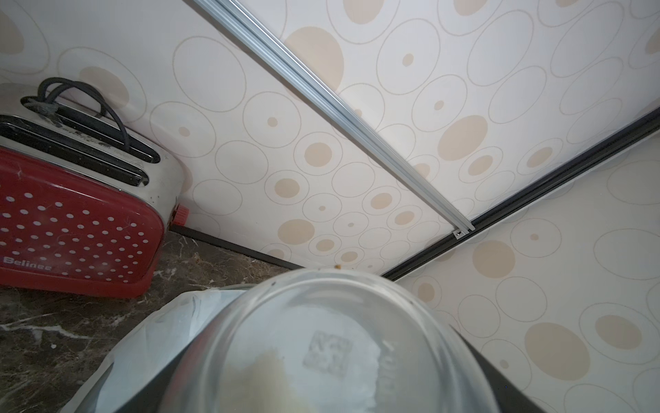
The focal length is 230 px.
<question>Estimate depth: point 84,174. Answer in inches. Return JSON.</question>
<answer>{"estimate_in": 11.0}</answer>
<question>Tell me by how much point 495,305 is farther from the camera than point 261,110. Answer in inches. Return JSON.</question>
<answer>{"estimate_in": 8.6}</answer>
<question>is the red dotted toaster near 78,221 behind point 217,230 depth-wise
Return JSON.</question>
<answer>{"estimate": false}</answer>
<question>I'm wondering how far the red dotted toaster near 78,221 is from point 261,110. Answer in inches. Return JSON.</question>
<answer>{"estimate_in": 11.4}</answer>
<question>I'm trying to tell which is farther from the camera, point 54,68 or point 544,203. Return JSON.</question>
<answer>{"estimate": "point 544,203"}</answer>
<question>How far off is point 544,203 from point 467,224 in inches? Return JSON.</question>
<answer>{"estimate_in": 7.7}</answer>
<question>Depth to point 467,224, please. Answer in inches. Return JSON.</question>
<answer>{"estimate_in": 27.3}</answer>
